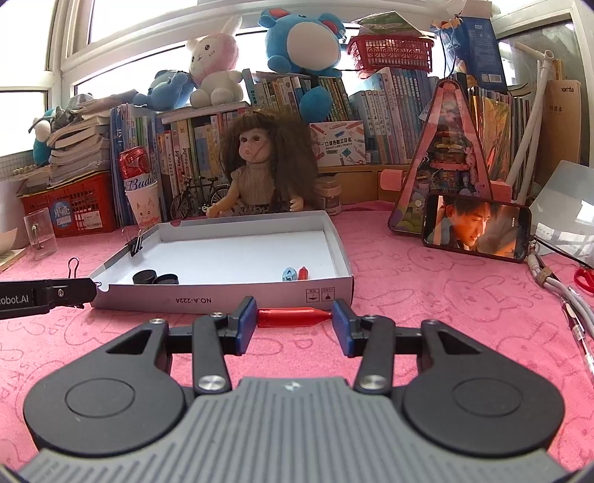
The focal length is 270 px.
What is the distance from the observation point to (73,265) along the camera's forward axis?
1.267 ft

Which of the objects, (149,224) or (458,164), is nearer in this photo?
(458,164)

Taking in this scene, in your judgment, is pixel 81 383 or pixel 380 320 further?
pixel 380 320

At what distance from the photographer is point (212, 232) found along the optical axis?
0.465 meters

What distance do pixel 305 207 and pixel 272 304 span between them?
27.3 cm

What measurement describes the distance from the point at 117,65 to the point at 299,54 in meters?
0.630

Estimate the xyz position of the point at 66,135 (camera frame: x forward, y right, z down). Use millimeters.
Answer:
(498, -585, -260)

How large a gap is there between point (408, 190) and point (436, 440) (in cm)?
40.8

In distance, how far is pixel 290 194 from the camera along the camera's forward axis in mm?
499

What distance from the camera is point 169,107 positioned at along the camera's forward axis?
1.939ft

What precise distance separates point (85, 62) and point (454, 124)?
1.117m

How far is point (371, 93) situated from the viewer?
0.536 metres

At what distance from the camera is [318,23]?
53.9cm

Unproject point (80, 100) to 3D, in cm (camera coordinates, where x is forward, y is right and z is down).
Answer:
(57.8, -65.0, -41.6)

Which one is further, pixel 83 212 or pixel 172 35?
pixel 172 35

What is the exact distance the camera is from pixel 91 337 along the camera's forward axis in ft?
0.700

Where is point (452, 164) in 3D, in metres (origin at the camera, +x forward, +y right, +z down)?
(0.365, 0.243, -0.110)

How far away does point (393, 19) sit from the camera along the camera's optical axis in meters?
0.404

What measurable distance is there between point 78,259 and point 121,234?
148 mm

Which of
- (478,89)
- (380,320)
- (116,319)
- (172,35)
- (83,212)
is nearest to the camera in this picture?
(380,320)

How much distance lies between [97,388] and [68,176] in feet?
2.403

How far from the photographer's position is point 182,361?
197 millimetres

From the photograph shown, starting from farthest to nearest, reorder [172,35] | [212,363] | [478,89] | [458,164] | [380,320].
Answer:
[172,35]
[478,89]
[458,164]
[380,320]
[212,363]
